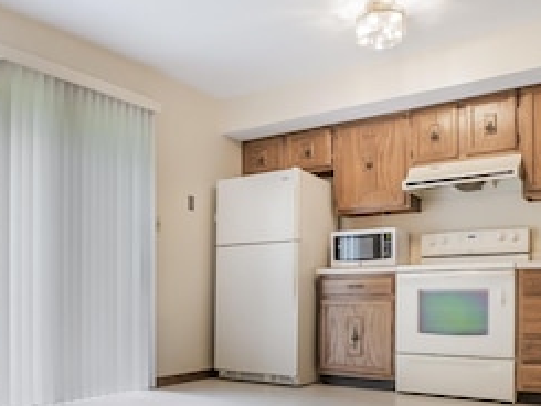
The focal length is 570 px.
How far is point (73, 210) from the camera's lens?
12.3 ft

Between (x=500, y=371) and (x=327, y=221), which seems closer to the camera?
(x=500, y=371)

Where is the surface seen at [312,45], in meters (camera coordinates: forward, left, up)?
(4.50, -0.23, 1.09)

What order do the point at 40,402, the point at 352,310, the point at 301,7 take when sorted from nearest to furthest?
the point at 40,402, the point at 301,7, the point at 352,310

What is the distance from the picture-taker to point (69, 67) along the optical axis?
13.0 feet

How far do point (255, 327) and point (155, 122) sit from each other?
189 centimetres

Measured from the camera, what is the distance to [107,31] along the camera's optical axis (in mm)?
4017

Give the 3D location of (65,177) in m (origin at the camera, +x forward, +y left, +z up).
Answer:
(3.73, 1.39, 0.17)

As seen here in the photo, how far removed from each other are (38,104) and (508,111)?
131 inches

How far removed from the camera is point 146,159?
14.8 ft

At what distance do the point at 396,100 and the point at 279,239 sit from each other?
1356mm

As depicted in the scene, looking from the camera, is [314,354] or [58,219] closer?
[58,219]

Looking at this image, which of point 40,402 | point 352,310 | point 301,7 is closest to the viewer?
point 40,402

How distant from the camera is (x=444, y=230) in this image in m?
5.09

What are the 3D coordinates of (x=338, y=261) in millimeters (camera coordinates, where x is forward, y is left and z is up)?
(5089, -526, -526)

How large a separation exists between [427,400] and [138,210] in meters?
2.49

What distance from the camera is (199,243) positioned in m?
5.13

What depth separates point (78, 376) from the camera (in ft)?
11.9

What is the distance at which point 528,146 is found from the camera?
183 inches

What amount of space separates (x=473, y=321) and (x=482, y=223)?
0.91 meters

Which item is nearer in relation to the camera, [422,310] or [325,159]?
[422,310]

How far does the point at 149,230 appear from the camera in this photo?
442 centimetres

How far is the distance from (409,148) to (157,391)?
2.78 meters
